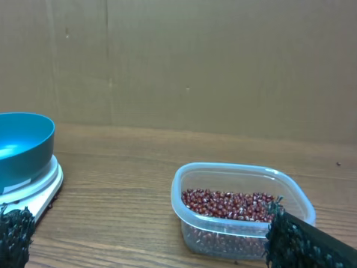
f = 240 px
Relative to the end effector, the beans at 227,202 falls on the right.
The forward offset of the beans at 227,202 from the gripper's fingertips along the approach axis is 18 cm.
